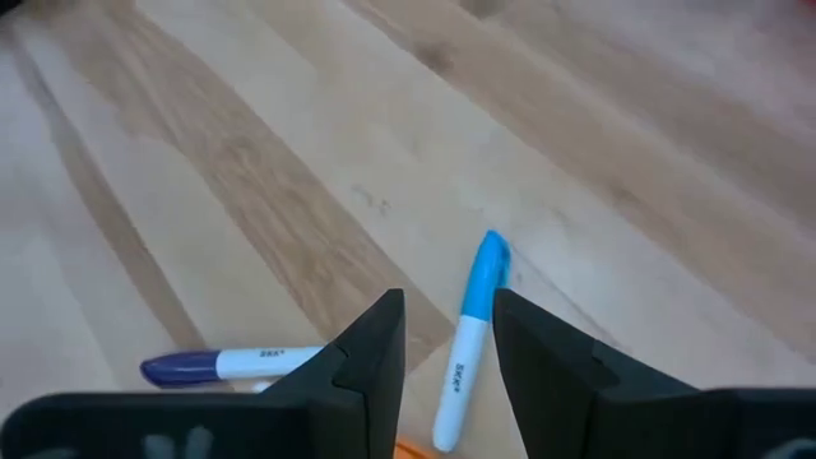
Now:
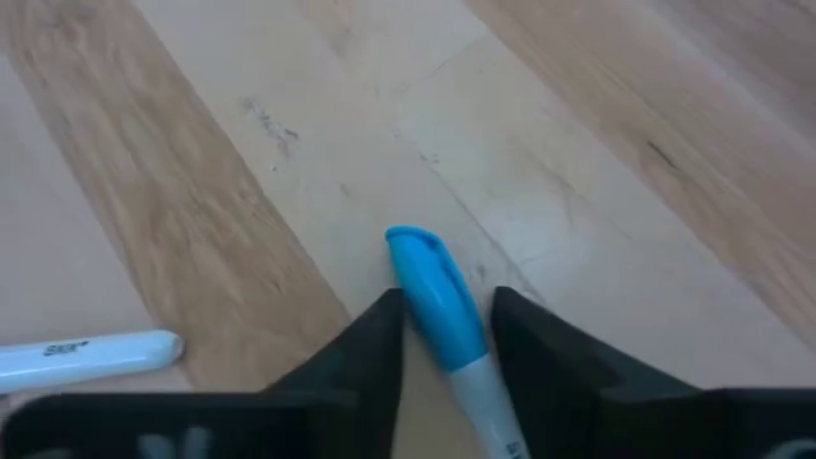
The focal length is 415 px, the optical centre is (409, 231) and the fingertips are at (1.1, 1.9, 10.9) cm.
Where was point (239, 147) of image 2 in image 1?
[355, 216]
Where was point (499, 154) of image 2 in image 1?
[520, 208]
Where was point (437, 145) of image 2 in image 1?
[480, 204]
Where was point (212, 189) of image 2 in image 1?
[341, 243]
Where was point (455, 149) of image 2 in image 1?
[492, 206]
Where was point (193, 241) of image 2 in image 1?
[335, 278]
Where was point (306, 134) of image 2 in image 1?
[396, 202]
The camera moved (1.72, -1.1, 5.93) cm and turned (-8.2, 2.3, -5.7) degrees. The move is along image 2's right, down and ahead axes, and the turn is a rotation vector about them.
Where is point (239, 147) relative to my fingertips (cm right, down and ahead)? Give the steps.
Same point in image 1: (355, 216)
Lens distortion: small
Corrected for the turn = (355, 216) rotated by (8.2, -2.3, 5.7) degrees = (342, 149)
Parallax in x = 342 - 239 = 103 px
Pixels from centre = 342 - 409 = -67 px
Depth = (focal length * move right - pixels from centre * move ahead) / parallax = (415 * 1.72 - (-67) * 5.93) / 103 = (713.8 - (-397.31)) / 103 = 1111.11 / 103 = 10.8 cm
Right of the camera = (x - centre x) * depth / focal length = (239 - 409) * 10.8 / 415 = -4.4 cm
Down from the camera = (y - centre y) * depth / focal length = (147 - 231) * 10.8 / 415 = -2.2 cm
Offset = (right, down, depth) - fingertips = (-4.4, -2.2, 10.8) - (1.1, 1.9, 10.9) = (-5.5, -4.1, -0.1) cm
If I closed now, would that point be between the fingertips? no
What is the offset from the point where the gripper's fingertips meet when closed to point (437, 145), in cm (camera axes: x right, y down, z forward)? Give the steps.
Same point in image 1: (480, 204)
Lens distortion: small
Corrected for the turn = (480, 204) rotated by (8.2, -2.3, 5.7) degrees = (469, 150)
Parallax in x = 469 - 437 = 32 px
Pixels from centre = 469 - 409 = 60 px
Depth = (focal length * move right - pixels from centre * move ahead) / parallax = (415 * 1.72 - 60 * 5.93) / 32 = (713.8 - 355.8) / 32 = 358 / 32 = 11.2 cm
Right of the camera = (x - centre x) * depth / focal length = (437 - 409) * 11.2 / 415 = 0.8 cm
Down from the camera = (y - centre y) * depth / focal length = (145 - 231) * 11.2 / 415 = -2.3 cm
Offset = (right, down, depth) - fingertips = (0.8, -2.3, 11.2) - (1.1, 1.9, 10.9) = (-0.3, -4.2, 0.3) cm
If I closed now, would that point be between the fingertips? no
